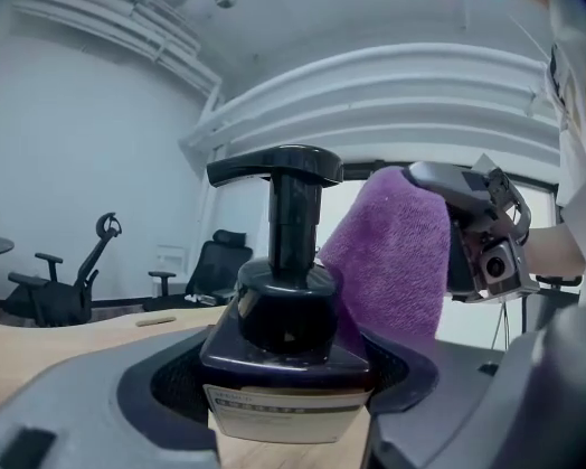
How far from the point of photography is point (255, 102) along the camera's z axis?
1.041m

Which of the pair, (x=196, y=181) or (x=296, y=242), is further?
(x=196, y=181)

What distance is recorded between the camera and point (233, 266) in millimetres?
1372

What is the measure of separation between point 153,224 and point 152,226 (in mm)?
28

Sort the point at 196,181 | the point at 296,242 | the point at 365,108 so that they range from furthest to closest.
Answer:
the point at 196,181 > the point at 365,108 > the point at 296,242

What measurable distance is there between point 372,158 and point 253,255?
4.299ft

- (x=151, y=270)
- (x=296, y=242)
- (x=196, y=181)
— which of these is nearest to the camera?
(x=296, y=242)

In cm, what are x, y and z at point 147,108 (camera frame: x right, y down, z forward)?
(-152.4, -138.8, 120.4)

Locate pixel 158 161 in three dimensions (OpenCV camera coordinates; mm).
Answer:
(-1446, -813, 1454)

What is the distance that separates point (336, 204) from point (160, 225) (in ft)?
6.096

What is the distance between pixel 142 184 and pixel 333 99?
1.897m

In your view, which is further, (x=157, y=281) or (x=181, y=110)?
(x=181, y=110)

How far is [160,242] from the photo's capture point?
5.178ft

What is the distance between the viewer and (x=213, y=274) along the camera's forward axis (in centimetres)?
132.4

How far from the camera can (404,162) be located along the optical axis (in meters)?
1.202

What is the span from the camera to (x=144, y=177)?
1.361 metres

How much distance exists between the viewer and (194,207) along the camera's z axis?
1909 millimetres

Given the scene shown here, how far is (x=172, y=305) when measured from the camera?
3.129 ft

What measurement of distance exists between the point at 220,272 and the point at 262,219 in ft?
1.931

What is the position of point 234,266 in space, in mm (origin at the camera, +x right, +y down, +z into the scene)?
(-498, 276, 1372)

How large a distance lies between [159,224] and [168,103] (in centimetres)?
142.5

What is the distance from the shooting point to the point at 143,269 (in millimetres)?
1425
